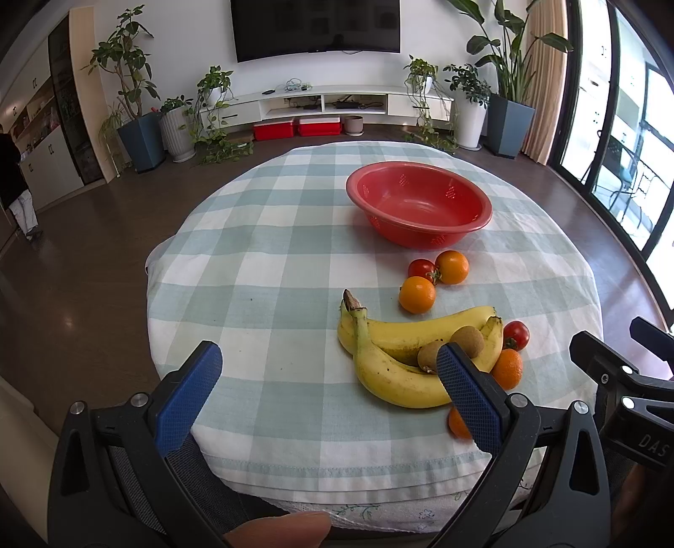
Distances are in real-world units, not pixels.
- Quick check: how far is the spot at <238, 111> from the spot at <122, 388>? Roughly is fine.
- ~1959 millimetres
- Need to know the nearer one: the spot at <192, 315> or the spot at <122, 388>.
- the spot at <192, 315>
- Depth of the spot at <192, 136> from the viewer? Roughly is fine.
- ~1769 millimetres
- Tell me if the spot at <190, 291> is farther away than the spot at <238, 111>.
- no
- depth from camera for the spot at <185, 102>
Roughly is fine.
- ~1632 millimetres
- Check whether the distance from the camera to the spot at <501, 326> is below 130 millimetres.
- no
- For the log: distance between the spot at <192, 136> and the spot at <190, 291>? Roughly is fine.
- ~2119 millimetres
